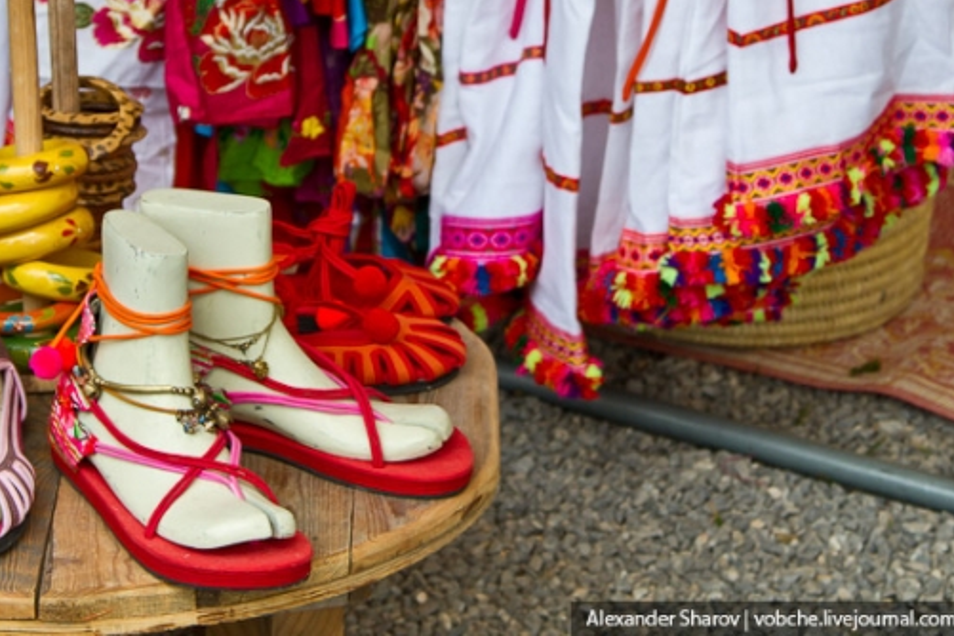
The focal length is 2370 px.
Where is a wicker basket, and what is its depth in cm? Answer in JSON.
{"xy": [838, 294], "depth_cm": 223.0}
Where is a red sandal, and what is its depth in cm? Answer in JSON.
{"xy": [187, 469], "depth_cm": 141.3}
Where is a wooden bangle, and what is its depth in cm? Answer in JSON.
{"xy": [23, 168], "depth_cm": 154.0}
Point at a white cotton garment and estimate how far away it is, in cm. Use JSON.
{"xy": [583, 29], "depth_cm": 186.4}
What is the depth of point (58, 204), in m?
1.551
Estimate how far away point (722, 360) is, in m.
2.270
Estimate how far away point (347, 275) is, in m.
1.669
